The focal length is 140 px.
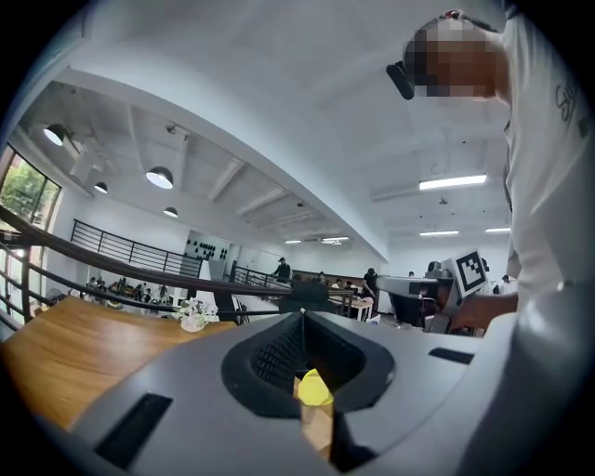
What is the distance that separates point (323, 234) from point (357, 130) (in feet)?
15.95

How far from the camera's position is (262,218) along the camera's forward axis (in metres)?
6.75

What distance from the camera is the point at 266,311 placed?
1.26m

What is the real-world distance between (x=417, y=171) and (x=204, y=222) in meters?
7.98

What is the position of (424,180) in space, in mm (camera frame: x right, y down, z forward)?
(2024, -976, 1754)

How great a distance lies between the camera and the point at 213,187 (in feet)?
15.96

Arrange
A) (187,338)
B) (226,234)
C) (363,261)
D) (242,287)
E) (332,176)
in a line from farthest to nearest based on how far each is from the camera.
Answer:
(226,234) → (363,261) → (332,176) → (242,287) → (187,338)

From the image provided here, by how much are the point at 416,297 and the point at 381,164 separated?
326.3 centimetres

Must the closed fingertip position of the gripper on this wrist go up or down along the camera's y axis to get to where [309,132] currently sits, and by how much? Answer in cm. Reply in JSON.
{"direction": "up", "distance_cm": 161.3}

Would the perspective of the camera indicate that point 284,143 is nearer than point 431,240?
Yes

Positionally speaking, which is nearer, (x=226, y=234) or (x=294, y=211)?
(x=294, y=211)

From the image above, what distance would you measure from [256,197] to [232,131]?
14.776 feet

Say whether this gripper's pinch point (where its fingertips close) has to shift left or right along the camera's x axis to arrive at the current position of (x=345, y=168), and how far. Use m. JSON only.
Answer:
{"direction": "right", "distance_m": 0.855}

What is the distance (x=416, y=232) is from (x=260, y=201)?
19.993 feet

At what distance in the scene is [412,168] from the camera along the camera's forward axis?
2319mm

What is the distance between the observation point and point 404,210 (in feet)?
11.56

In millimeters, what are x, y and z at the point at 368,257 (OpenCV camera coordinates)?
(2839, 739, 5508)

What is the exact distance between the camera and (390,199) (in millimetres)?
3218

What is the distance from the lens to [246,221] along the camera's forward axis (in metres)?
7.45

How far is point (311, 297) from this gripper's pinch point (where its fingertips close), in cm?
111.9

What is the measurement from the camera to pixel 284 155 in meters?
1.37

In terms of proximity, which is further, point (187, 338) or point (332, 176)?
point (332, 176)

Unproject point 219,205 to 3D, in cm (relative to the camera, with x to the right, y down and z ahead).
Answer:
(-406.5, -173.8, 640.7)

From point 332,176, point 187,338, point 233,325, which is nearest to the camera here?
point 187,338

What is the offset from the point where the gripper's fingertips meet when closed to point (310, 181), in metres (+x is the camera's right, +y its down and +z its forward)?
(0.109, -0.777, 1.542)

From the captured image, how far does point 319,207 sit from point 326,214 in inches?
8.68

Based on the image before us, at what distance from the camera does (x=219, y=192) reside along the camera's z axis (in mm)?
5014
